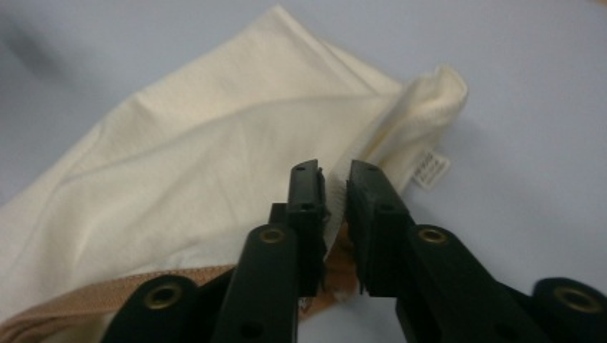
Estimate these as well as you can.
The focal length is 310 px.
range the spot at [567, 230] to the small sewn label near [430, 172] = 6 cm
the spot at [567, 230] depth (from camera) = 13 cm
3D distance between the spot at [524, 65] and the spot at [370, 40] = 8 cm
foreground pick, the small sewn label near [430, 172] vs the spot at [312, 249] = the spot at [312, 249]
